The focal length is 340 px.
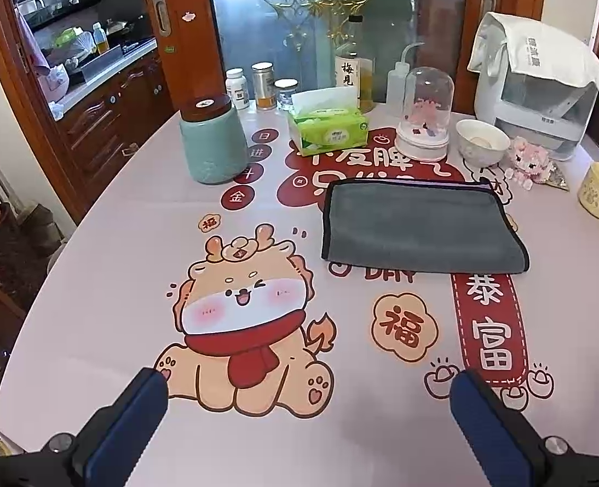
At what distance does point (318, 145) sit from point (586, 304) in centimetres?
53.4

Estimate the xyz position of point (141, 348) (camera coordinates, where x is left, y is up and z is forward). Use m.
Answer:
(0.200, -0.127, 0.375)

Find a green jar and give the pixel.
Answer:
(213, 141)

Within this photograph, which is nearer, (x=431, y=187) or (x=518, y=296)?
(x=518, y=296)

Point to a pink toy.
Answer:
(529,160)

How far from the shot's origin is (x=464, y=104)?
750 millimetres

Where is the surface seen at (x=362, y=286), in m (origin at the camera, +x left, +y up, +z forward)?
(-0.080, -0.053, 0.417)

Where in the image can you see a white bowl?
(483, 138)

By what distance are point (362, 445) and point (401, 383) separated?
0.081 m

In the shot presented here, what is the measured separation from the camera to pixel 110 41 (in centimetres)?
151.3

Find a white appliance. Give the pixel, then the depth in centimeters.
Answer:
[537, 86], 51.8 centimeters

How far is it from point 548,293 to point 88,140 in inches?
69.53

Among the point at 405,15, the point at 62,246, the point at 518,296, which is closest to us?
the point at 518,296

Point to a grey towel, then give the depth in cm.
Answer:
(422, 227), 46.5 cm

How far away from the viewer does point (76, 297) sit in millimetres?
437

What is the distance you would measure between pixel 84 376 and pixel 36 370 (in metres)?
0.102

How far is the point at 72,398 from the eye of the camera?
32.7cm

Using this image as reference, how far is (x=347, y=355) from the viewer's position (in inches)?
14.02

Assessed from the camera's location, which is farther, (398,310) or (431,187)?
(431,187)

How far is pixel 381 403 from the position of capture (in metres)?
0.315

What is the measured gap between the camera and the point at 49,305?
430mm

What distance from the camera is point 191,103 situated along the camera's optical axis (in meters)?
0.527

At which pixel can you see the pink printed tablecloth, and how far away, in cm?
(143, 245), 49.8 cm
